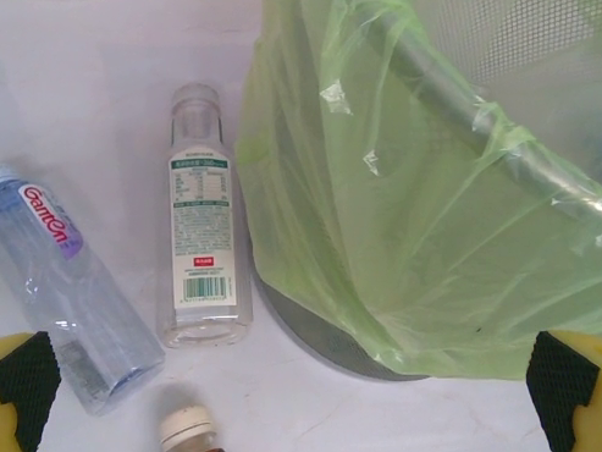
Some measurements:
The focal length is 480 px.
<question>Which side edge, left or right, could the blue-red logo reach with the shorter sideways trip?</question>
<answer>left</answer>
<question>To extend this photo's scene beyond the gripper, continuing away from the blue-red logo, should I add canvas on the left or right edge?</question>
<answer>right</answer>
